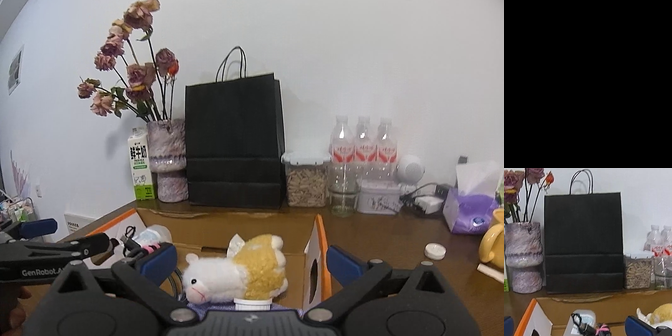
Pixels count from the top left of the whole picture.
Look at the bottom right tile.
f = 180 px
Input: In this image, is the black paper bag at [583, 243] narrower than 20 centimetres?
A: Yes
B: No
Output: B
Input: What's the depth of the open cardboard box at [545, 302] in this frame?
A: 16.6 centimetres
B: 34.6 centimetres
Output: B
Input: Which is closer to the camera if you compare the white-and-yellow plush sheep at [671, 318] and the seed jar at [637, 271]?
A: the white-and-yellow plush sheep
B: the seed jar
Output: A
